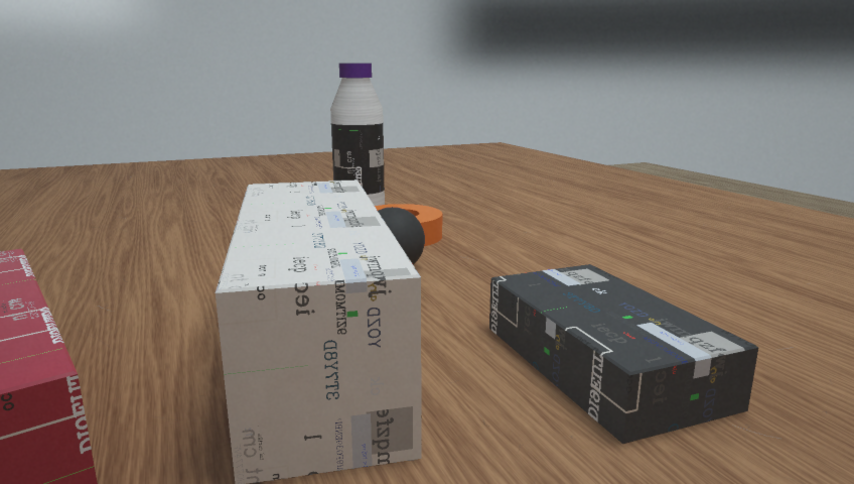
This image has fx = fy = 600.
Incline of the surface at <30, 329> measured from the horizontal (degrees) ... 0°
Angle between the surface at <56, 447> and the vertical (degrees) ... 0°
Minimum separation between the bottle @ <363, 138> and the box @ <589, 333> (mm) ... 283 millimeters
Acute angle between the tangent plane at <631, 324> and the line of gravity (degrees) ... 90°
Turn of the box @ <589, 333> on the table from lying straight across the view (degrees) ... 69°
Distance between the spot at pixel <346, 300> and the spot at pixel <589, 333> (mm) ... 105 millimeters
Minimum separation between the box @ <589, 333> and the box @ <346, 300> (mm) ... 57 millimeters
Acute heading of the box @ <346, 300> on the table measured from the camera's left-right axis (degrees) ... 77°
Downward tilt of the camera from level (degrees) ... 16°
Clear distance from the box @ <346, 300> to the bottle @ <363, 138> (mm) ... 211 millimeters
